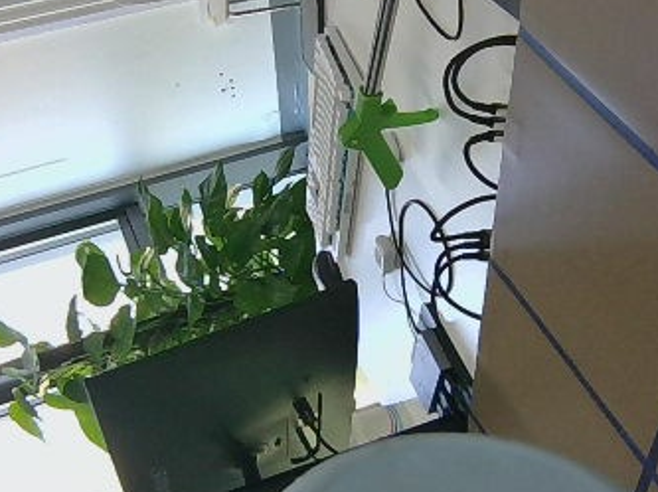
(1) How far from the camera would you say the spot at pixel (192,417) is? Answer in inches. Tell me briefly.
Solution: 42.6 in, roughly.
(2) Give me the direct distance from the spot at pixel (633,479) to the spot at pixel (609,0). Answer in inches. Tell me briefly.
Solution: Looks like 14.6 in.
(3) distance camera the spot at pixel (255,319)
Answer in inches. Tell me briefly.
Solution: Maybe 40.0 in.
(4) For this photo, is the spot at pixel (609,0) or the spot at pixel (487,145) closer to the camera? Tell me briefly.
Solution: The spot at pixel (609,0) is nearer the lens.
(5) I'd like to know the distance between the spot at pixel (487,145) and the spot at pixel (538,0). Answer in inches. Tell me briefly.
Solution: Looks like 9.6 in.
